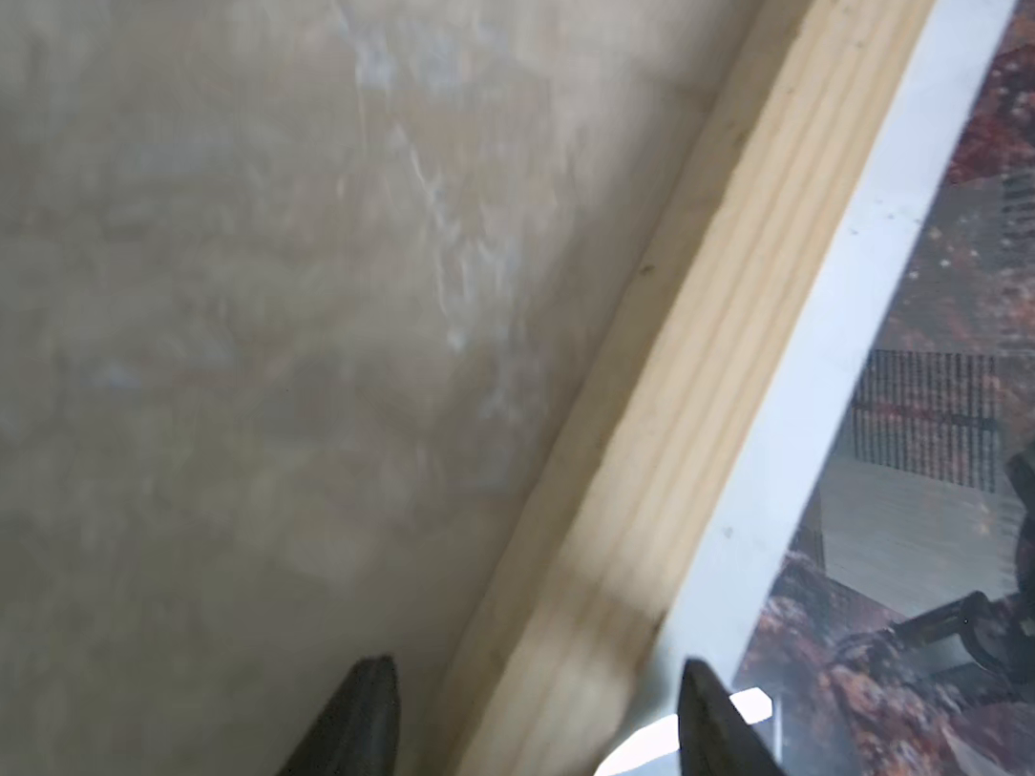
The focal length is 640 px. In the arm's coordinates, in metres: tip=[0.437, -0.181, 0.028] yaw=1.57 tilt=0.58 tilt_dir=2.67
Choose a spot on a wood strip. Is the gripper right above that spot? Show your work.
Wood strip: at (742, 252)
Spot straight below the gripper: (532, 701)
Offset right in the image ≈ 0.031 m
Offset up in the image ≈ 0.062 m
Image right, in the arm's axes = (cos(yaw), sin(yaw)) = (cos(1.57), sin(1.57)) = (0.001, 1.000)
Image up, in the arm's axes = (-sin(yaw), cos(yaw)) = (-1.000, 0.001)
Move = offset right × image right + offset up × image up = 0.031 × (0.001, 1.000) + 0.062 × (-1.000, 0.001) = (-0.062, 0.031) m
New position = tip + move = (0.437, -0.181) + (-0.062, 0.031) = (0.375, -0.150) m
Length of the move = √((-0.062)² + 0.031²) = 0.069 m
Lined up (within 0.02 m)? 0.069 ≥ 0.02, so no
